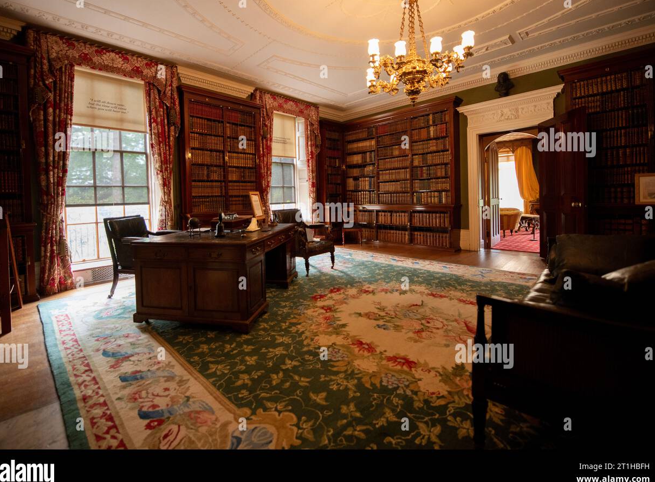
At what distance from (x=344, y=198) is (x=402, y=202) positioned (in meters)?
1.85

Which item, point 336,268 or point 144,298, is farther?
point 336,268

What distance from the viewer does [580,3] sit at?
4296 mm

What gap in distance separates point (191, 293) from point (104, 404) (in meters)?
1.13

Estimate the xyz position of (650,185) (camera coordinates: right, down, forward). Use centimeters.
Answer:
(471, -81, 475)

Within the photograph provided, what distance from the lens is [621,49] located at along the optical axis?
5129 mm

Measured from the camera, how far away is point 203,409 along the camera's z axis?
1869 millimetres

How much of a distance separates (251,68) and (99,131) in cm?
283

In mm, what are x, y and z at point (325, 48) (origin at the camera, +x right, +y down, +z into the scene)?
(-33, -3271, 5473)

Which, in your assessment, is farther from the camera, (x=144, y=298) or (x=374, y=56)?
(x=374, y=56)

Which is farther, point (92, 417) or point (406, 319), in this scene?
point (406, 319)

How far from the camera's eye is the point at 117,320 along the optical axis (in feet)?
11.0

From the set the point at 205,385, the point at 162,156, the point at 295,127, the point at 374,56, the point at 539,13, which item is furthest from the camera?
the point at 295,127

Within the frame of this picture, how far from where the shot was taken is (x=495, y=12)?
4.45m

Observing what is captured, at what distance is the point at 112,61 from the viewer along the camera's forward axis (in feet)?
16.2

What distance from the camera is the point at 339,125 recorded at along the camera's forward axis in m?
8.93

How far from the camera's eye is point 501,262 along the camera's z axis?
5.82m

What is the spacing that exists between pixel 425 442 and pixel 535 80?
22.3 ft

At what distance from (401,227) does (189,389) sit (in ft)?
22.2

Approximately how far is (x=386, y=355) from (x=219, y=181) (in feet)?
16.9

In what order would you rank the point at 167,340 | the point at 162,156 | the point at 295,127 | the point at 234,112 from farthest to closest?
the point at 295,127 > the point at 234,112 > the point at 162,156 > the point at 167,340

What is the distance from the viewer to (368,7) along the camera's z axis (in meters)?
4.28
